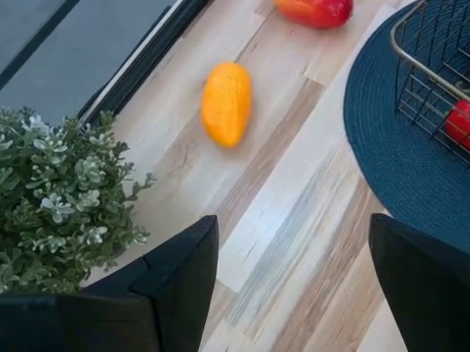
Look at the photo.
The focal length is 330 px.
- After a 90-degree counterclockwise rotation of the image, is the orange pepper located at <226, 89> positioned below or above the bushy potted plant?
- above
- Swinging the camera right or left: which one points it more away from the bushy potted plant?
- right
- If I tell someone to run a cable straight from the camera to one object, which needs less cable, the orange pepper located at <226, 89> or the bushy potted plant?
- the bushy potted plant
